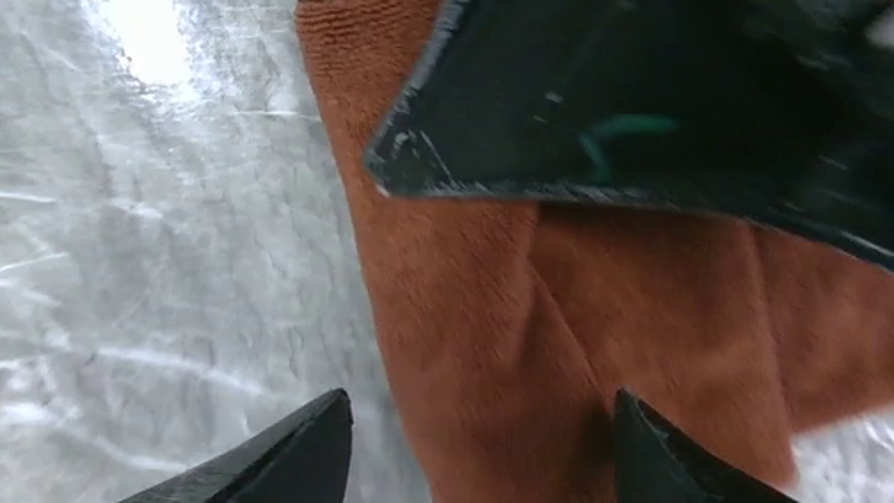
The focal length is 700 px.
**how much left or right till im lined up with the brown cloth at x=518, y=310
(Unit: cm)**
Right by 0.8 centimeters.

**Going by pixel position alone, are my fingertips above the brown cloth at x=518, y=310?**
No.

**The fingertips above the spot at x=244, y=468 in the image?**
Yes.

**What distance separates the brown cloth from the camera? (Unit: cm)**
15.1 centimeters.

